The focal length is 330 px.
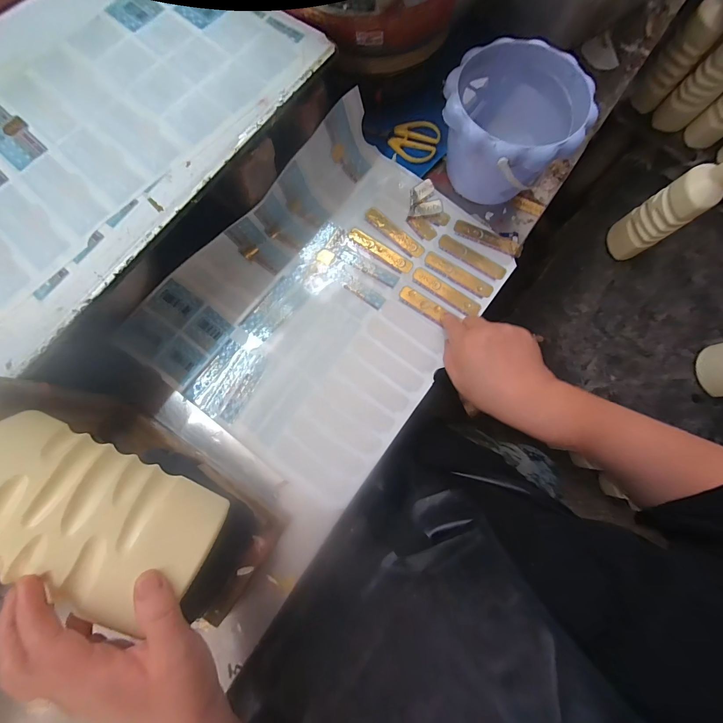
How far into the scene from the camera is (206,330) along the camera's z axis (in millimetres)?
408

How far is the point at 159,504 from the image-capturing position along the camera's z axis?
10.29 inches

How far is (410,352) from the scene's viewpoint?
0.402 m

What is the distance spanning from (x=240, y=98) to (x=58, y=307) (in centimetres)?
25.4

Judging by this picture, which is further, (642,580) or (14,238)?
(642,580)

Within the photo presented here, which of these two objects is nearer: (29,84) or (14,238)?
(14,238)

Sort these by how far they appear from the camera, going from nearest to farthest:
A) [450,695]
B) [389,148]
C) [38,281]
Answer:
[450,695], [38,281], [389,148]

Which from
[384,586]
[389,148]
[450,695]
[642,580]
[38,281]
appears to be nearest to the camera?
[450,695]

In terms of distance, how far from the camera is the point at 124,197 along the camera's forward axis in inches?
11.93

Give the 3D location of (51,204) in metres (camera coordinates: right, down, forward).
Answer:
(-0.284, -0.144, 0.305)

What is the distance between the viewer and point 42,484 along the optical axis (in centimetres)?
22.9

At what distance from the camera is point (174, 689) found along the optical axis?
0.713 ft

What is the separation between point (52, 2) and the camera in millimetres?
357

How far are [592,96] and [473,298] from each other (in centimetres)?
23.4

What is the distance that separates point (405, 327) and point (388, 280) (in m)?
0.065

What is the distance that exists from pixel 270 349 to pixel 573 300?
2.194 feet

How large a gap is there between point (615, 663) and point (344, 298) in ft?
1.550

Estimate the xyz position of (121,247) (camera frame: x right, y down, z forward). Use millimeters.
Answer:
(-212, -101, 294)

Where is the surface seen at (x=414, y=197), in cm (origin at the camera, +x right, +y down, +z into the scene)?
(7.2, -22.1, 44.8)

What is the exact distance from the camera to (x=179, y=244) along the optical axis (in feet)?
1.351

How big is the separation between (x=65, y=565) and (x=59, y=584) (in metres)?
0.014

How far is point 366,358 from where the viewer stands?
39.6cm

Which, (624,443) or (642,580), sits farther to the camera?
(642,580)
